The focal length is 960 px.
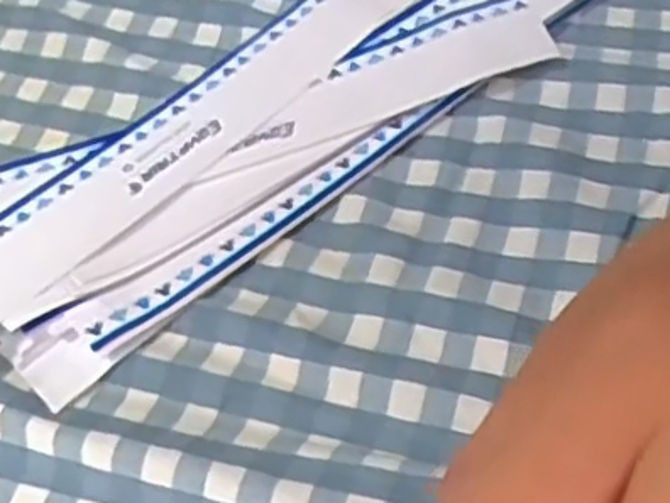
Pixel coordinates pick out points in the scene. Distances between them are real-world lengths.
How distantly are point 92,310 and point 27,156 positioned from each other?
0.071 m

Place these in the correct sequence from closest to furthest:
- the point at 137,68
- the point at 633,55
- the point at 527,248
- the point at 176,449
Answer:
1. the point at 176,449
2. the point at 527,248
3. the point at 633,55
4. the point at 137,68

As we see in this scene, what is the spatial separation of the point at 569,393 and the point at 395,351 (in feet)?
0.418

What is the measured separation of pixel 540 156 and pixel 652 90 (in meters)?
0.044

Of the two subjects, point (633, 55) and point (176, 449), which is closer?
point (176, 449)

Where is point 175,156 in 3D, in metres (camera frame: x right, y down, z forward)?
(-0.049, -0.029, 0.312)

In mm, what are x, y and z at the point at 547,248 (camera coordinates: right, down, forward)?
(62, -1, 277)

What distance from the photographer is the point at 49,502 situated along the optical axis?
26.2 centimetres

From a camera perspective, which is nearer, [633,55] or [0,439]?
[0,439]

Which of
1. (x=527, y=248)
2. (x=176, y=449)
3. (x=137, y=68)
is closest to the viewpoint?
(x=176, y=449)

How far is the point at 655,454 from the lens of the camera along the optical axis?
0.425 ft

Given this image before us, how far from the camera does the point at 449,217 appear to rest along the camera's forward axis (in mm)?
291

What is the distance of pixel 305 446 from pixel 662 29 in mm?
183

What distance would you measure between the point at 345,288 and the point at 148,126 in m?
0.091

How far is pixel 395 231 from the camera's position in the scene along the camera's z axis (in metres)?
0.291

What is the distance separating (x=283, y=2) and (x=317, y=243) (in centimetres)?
10.7

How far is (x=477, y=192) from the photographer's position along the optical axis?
0.966ft

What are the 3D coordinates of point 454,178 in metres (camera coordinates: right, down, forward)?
(0.037, -0.023, 0.299)

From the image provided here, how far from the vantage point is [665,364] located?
0.131 metres

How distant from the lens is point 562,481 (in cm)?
13.6

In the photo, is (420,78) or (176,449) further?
(420,78)

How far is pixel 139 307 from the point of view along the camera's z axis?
0.937 ft

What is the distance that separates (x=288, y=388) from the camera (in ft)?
0.879
